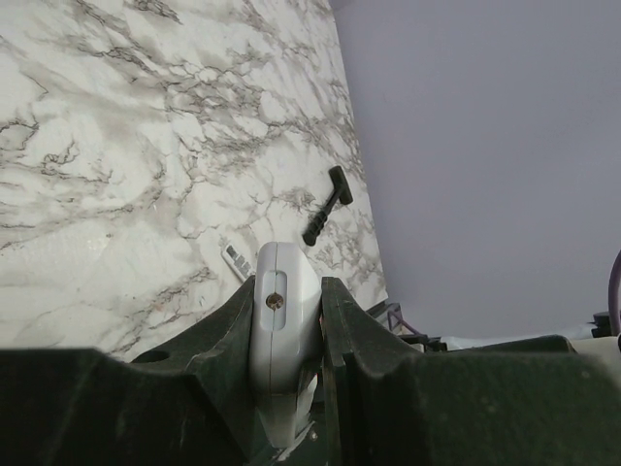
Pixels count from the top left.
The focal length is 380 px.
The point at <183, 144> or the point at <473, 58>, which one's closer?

point at <183, 144>

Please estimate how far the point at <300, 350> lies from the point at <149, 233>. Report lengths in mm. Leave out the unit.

245

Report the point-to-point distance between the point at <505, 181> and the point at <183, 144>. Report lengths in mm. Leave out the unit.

670

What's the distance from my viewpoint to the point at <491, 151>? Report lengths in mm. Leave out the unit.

794

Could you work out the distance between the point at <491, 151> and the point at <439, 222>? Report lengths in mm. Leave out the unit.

182

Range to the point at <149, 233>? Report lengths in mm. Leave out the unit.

310

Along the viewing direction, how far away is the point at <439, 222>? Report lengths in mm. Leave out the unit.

843

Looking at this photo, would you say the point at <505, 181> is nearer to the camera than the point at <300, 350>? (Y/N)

N

